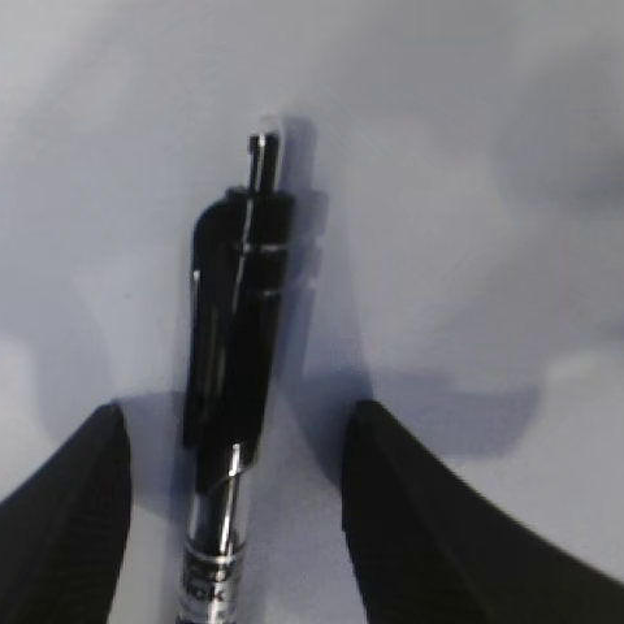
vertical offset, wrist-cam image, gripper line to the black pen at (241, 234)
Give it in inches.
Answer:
1.6 inches up.
